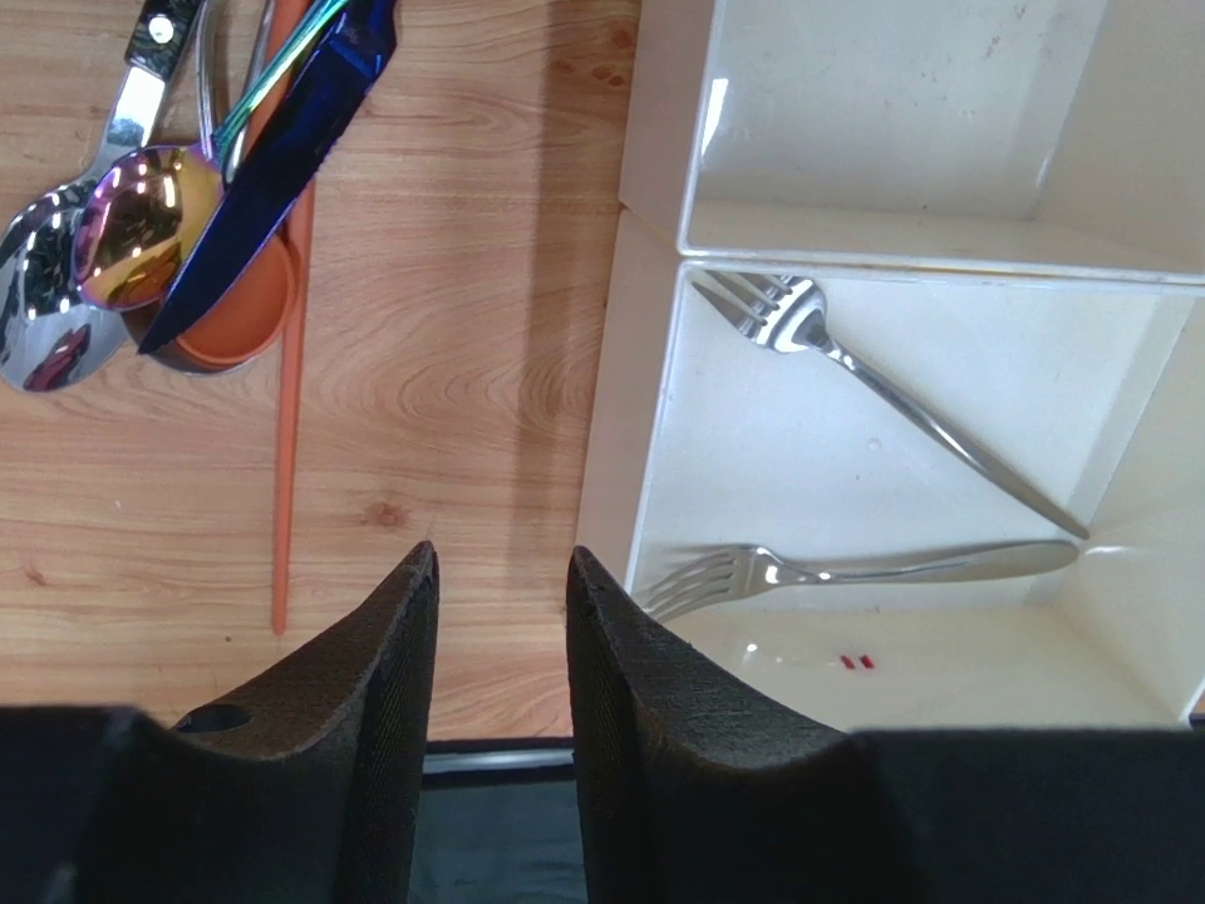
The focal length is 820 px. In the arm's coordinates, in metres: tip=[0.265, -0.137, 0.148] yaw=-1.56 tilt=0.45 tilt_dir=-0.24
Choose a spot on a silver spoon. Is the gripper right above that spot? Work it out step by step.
Silver spoon: at (50, 337)
Spot straight below the gripper: (456, 338)
Gap right in the image ≈ -0.120 m
Gap up in the image ≈ 0.011 m
Image right, in the arm's axes = (cos(yaw), sin(yaw)) = (cos(-1.56), sin(-1.56)) = (0.011, -1.000)
Image up, in the arm's axes = (-sin(yaw), cos(yaw)) = (1.000, 0.011)
Move = gap right · image right + gap up · image up = -0.120 · (0.011, -1.000) + 0.011 · (1.000, 0.011) = (0.010, 0.120) m
Target = tip + move = (0.265, -0.137) + (0.010, 0.120) = (0.275, -0.017) m
Length of the move = √(0.010² + 0.120²) = 0.120 m
Lined up (within 0.02 m)? 0.120 ≥ 0.02, so no
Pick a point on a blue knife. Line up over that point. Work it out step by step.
Blue knife: at (347, 64)
Spot straight below the gripper: (456, 338)
Gap right in the image ≈ -0.029 m
Gap up in the image ≈ 0.083 m
Image right, in the arm's axes = (cos(yaw), sin(yaw)) = (cos(-1.56), sin(-1.56)) = (0.011, -1.000)
Image up, in the arm's axes = (-sin(yaw), cos(yaw)) = (1.000, 0.011)
Move = gap right · image right + gap up · image up = -0.029 · (0.011, -1.000) + 0.083 · (1.000, 0.011) = (0.083, 0.030) m
Target = tip + move = (0.265, -0.137) + (0.083, 0.030) = (0.348, -0.107) m
Length of the move = √(0.083² + 0.030²) = 0.088 m
Lined up already (within 0.02 m)? 0.088 ≥ 0.02, so no
